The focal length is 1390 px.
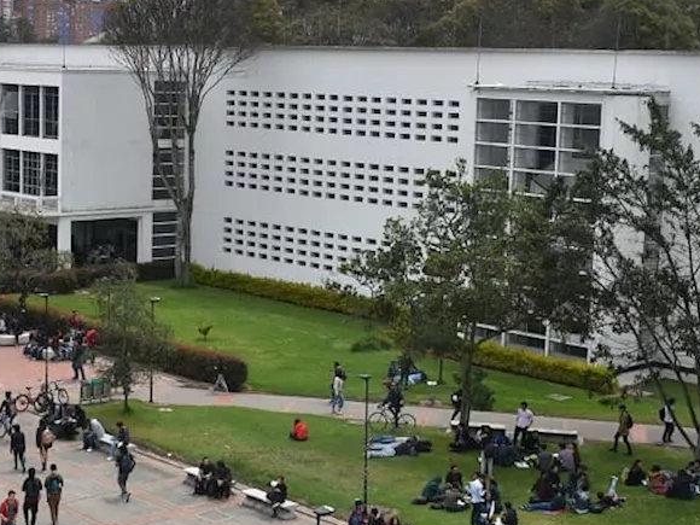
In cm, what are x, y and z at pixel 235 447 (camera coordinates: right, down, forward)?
(-270, 437, 3272)

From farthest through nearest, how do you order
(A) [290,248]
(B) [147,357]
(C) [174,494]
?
(A) [290,248] → (B) [147,357] → (C) [174,494]

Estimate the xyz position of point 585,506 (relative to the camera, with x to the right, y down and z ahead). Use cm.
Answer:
(482, 500, 2887)

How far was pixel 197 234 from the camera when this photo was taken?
192ft

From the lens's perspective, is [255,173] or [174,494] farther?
[255,173]

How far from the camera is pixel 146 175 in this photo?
5829 cm

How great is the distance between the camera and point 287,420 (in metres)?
35.7

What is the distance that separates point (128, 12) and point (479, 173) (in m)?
16.5

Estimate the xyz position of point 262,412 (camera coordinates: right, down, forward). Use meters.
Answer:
(-2.32, 3.96, 36.65)

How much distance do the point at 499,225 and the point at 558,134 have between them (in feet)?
33.9

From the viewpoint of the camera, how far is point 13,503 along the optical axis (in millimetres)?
25001

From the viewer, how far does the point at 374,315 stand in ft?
118

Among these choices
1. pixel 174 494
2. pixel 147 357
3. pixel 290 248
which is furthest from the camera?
pixel 290 248

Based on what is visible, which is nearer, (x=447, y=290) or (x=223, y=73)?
(x=447, y=290)

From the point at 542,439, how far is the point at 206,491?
8962 millimetres

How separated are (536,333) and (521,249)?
11.5 meters

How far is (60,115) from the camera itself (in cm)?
5585

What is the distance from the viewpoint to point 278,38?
7592cm

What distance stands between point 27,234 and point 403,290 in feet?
61.8

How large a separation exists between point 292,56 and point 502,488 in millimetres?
27678

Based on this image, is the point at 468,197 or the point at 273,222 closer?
the point at 468,197

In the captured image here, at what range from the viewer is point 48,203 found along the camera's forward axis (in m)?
55.9

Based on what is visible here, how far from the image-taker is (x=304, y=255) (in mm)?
54353
